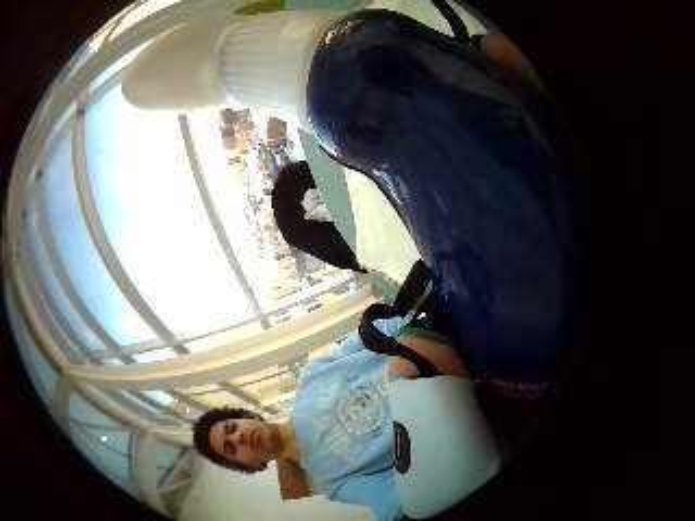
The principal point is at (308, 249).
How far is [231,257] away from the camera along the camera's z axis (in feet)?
4.423

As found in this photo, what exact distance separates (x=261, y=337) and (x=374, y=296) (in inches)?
47.96

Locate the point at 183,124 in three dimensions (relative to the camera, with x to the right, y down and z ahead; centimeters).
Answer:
(-90.8, -91.0, 84.5)

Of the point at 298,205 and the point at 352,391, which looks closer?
the point at 352,391

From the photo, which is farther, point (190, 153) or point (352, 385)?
point (190, 153)

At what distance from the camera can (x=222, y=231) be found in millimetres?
1242

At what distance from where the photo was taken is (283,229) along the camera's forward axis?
80.3cm

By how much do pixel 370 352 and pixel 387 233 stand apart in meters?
0.345

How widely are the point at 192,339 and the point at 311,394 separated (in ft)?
5.883

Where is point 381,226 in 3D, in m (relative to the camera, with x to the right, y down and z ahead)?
(0.130, -0.040, 0.284)

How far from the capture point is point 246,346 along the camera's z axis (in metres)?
1.413

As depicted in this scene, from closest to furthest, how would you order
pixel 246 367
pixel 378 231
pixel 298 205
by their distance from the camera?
pixel 378 231
pixel 298 205
pixel 246 367

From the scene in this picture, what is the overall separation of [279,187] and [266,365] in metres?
1.457

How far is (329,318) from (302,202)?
119.5cm

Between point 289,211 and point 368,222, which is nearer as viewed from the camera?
point 368,222

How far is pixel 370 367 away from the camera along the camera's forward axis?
379mm

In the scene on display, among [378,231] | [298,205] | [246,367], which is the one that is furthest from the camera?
[246,367]

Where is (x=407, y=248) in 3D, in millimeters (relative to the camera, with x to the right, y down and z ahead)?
(158, -1, 244)

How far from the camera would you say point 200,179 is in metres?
1.045

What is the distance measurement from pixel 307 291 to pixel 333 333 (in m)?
0.553

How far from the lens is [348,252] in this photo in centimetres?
78.6

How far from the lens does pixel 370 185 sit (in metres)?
0.267

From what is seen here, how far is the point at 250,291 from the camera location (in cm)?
153.7
